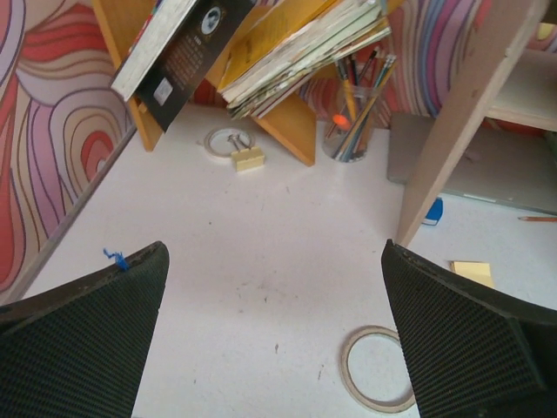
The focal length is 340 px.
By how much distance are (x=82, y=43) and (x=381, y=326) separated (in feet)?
2.05

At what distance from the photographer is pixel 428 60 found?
2.117 feet

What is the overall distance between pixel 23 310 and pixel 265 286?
387 millimetres

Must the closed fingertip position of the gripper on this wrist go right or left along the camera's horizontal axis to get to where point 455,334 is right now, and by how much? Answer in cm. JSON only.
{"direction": "right", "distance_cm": 4.9}

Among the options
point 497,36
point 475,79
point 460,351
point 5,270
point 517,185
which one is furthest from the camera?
point 517,185

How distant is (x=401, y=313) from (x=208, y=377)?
12.42 inches

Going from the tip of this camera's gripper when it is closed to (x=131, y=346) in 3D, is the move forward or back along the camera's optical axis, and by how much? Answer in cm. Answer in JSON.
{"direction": "back", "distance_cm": 3.8}

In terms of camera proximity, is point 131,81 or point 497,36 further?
point 131,81

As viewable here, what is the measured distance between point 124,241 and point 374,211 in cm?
38.1

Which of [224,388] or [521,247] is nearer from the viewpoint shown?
[224,388]

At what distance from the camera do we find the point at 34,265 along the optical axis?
51.4cm

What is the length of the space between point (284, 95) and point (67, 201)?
0.40 m

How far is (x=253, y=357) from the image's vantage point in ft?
1.29

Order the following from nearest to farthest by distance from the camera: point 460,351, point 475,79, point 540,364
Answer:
1. point 540,364
2. point 460,351
3. point 475,79

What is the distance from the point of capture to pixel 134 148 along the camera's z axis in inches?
24.47

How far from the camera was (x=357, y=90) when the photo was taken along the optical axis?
0.52m

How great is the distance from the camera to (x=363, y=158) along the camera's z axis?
62.9 centimetres

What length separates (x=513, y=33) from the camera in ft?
0.87

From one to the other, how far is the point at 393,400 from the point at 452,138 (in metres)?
0.29

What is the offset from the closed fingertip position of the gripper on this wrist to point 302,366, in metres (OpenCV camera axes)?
(0.029, 0.162, 0.239)

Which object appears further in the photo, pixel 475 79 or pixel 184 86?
pixel 184 86

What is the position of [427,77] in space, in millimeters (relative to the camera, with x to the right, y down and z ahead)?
(293, -259, 668)

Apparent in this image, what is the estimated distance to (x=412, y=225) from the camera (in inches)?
17.39

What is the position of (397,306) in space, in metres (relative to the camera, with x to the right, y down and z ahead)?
(0.046, 0.038, 0.131)

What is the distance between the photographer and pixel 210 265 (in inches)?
18.47

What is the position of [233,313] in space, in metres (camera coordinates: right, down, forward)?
(-0.056, 0.131, 0.426)

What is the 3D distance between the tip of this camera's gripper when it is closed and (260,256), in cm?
33.7
